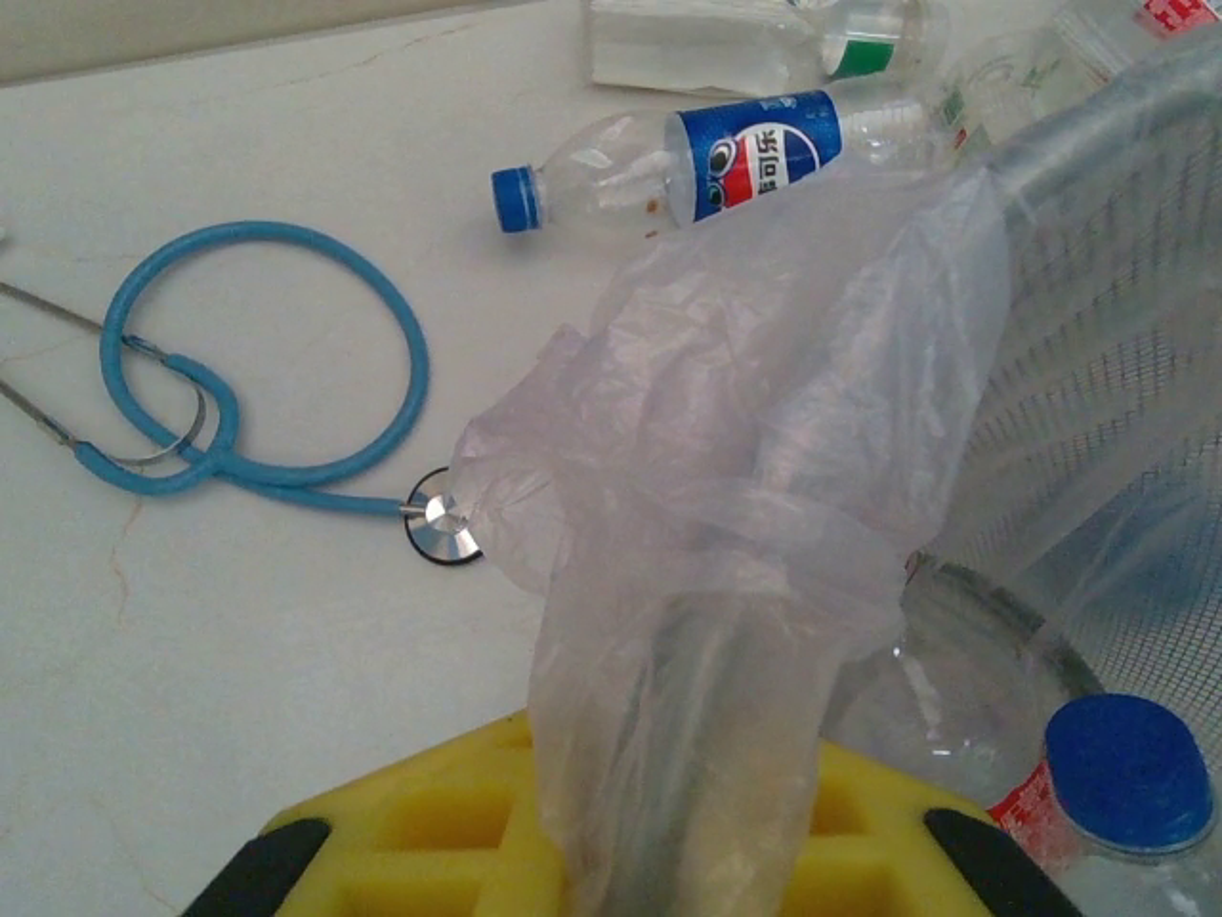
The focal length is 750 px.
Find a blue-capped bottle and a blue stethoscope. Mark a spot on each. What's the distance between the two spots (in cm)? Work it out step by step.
Blue-capped bottle: pixel (642, 172), depth ~ 35.5 cm
Blue stethoscope: pixel (440, 533), depth ~ 34.5 cm
Offset in the image plane ~ 19.4 cm
Depth offset = 35.5 - 34.5 = 1.0 cm
Straight-line distance = sqrt(offset in the image plane**2 + depth offset**2) = sqrt(19.4**2 + 1.0**2) = 19.4 cm
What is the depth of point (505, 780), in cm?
7.3
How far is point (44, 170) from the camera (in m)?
0.395
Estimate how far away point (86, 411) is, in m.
0.354
